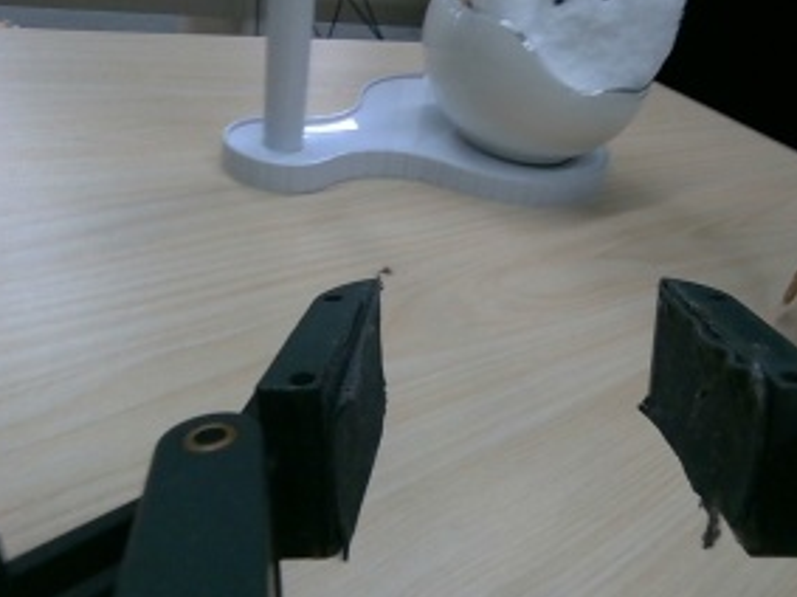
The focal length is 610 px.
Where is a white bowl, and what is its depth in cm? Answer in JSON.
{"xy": [539, 122], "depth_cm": 32.1}
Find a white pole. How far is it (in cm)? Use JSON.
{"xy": [285, 15], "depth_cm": 26.9}
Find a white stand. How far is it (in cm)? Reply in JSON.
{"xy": [390, 139], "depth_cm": 34.3}
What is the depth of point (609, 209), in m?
0.369
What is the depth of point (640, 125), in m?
0.523
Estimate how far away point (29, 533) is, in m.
0.143
